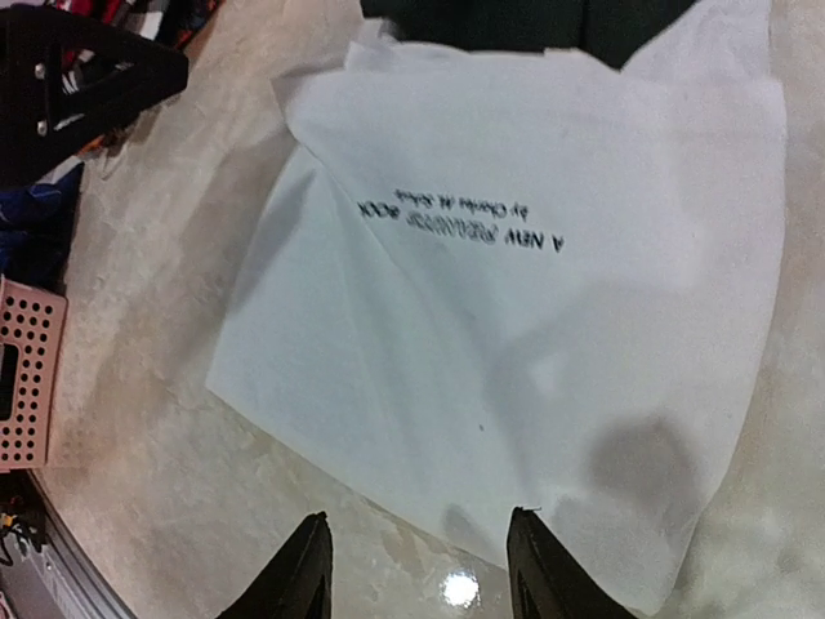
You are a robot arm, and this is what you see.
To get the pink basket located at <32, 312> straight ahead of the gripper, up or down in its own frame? Go down.
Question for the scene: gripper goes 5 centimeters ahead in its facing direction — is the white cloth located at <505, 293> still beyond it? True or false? true
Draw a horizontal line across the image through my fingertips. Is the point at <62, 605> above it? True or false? False.
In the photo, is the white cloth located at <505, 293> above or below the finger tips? The white cloth located at <505, 293> appears above the finger tips in the photo.
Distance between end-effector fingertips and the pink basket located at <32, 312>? The gap is 0.445 meters.
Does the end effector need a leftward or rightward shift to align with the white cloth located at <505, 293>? The answer is right.
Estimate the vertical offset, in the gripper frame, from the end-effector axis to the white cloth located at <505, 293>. Move the gripper 0.020 meters up.
